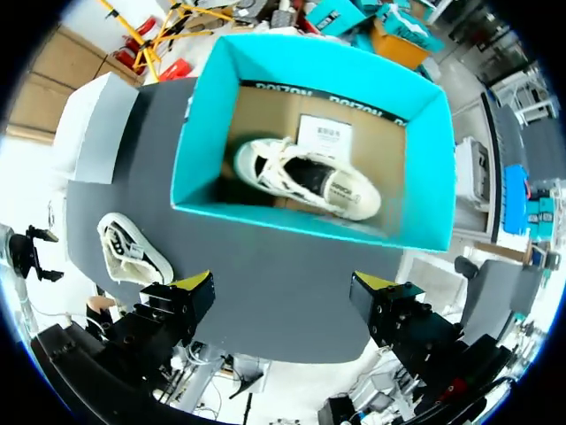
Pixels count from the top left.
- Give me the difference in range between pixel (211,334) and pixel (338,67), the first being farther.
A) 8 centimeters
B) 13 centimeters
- B) 13 centimeters
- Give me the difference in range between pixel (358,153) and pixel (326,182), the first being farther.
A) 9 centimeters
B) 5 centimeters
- A) 9 centimeters
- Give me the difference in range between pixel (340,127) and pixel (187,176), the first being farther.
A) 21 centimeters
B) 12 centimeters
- B) 12 centimeters
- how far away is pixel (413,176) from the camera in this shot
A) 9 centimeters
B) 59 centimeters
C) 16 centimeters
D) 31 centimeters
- D) 31 centimeters
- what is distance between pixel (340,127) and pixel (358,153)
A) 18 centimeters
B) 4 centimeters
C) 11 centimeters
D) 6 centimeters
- D) 6 centimeters
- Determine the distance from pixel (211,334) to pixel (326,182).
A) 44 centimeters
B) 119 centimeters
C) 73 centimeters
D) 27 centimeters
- A) 44 centimeters
